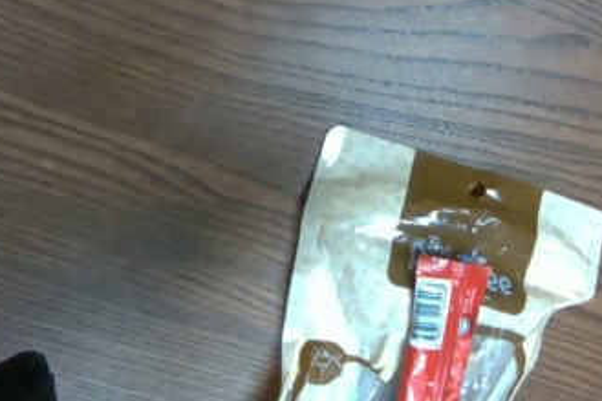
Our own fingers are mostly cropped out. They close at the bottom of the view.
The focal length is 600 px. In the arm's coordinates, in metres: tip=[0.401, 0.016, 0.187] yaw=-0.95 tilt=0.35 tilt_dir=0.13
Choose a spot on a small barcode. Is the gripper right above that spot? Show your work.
Small barcode: pixel (430, 308)
Going straight down, the gripper lands at: (287, 185)
Error right in the image ≈ 0.061 m
Error up in the image ≈ -0.049 m
Image right, in the arm's axes = (cos(yaw), sin(yaw)) = (cos(-0.95), sin(-0.95)) = (0.582, -0.813)
Image up, in the arm's axes = (-sin(yaw), cos(yaw)) = (0.813, 0.582)
Move = error right · image right + error up · image up = 0.061 · (0.582, -0.813) + (-0.049) · (0.813, 0.582) = (-0.004, -0.078) m
New position = tip + move = (0.401, 0.016) + (-0.004, -0.078) = (0.397, -0.062) m
Length of the move = √((-0.004)² + (-0.078)²) = 0.078 m
Lined up (within 0.02 m)? 0.078 ≥ 0.02, so no
